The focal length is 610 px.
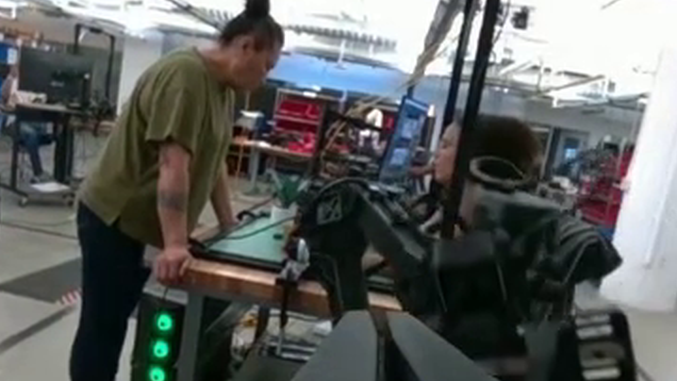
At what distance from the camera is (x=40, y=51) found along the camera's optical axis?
5.61 metres

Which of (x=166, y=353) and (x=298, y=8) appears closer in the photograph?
(x=166, y=353)

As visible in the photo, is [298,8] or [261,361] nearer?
[261,361]

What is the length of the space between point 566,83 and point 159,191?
14.371 ft

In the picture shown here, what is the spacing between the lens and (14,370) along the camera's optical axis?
8.740 ft

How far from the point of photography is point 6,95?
18.728ft

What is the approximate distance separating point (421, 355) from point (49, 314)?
370.8 centimetres

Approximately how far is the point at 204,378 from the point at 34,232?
3.45 metres

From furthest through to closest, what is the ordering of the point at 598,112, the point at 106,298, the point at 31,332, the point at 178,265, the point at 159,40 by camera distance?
1. the point at 159,40
2. the point at 598,112
3. the point at 31,332
4. the point at 106,298
5. the point at 178,265

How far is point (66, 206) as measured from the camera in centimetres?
579.0

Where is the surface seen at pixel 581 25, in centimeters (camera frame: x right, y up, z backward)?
(201.8, 136.0, -515.7)

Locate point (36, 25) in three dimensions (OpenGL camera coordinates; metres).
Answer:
(-2.828, 1.539, -5.816)

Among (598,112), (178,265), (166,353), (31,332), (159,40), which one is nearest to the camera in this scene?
(178,265)

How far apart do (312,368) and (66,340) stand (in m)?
3.36

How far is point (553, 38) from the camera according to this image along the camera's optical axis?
17.150ft

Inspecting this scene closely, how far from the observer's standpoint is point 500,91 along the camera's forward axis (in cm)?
544.9

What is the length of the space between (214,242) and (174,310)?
0.62m

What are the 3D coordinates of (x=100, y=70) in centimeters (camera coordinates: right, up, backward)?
(-224.0, 112.1, -583.9)

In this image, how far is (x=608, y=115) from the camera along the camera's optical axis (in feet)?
17.21

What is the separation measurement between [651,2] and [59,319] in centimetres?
489.2

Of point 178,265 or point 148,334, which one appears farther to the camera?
point 148,334

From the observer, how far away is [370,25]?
5.42m

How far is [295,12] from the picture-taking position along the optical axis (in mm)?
5542
